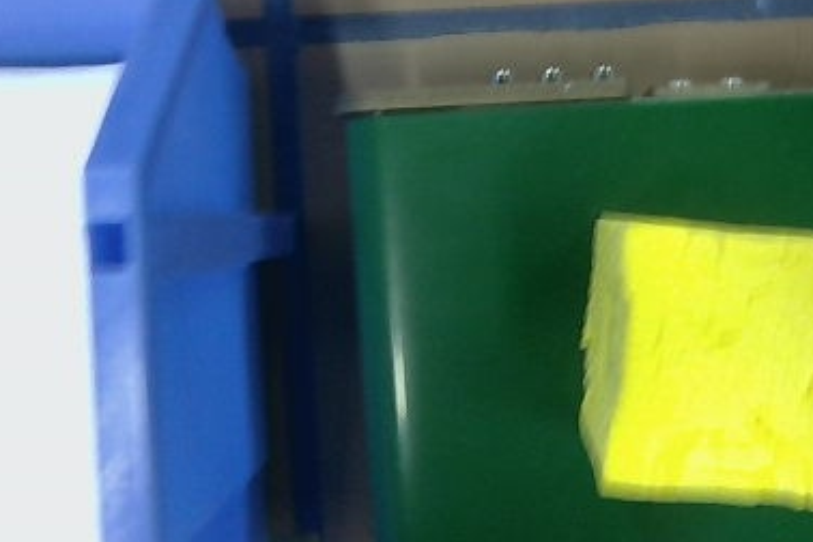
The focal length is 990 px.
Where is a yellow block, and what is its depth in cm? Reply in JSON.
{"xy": [734, 338], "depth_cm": 22.6}
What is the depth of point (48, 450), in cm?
30.3
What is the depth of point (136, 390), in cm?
20.5
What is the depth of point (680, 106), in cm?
26.7
